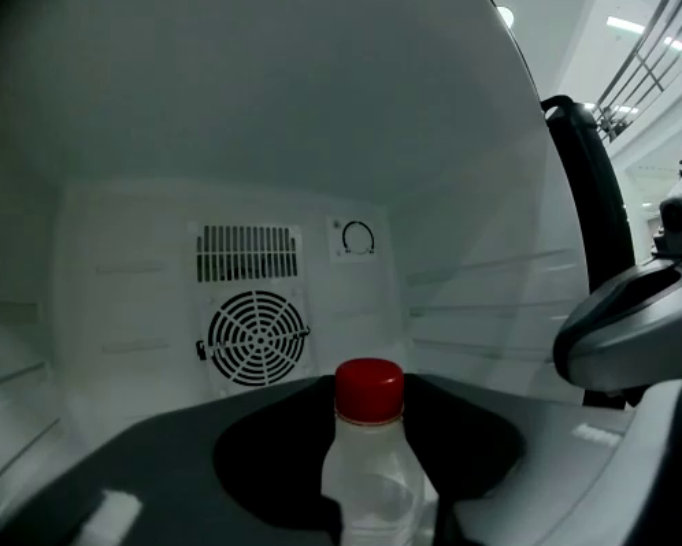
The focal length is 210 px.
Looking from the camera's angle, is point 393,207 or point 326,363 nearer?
point 326,363

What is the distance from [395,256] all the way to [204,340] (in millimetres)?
230

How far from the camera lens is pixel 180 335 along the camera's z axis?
5.86 inches

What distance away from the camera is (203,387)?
150 mm

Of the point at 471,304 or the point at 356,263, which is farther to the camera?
the point at 356,263

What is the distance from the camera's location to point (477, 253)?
17.9 cm

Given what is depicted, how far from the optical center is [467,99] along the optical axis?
0.322 ft

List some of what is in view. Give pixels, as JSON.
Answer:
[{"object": "upright clear bottle", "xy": [370, 478]}, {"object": "fan", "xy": [255, 337]}]

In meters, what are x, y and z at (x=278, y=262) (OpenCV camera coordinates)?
(-0.060, -0.011, 0.197)

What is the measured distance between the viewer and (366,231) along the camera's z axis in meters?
0.25

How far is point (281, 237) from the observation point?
0.20m

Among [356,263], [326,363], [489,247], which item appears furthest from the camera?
[356,263]

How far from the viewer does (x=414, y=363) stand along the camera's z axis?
24.3 cm

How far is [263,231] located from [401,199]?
0.519 feet

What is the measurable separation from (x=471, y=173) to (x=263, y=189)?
0.20 m

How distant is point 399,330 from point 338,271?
0.364 ft

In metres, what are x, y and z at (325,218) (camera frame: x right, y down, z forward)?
(-0.018, -0.060, 0.224)

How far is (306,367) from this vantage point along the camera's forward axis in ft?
0.64
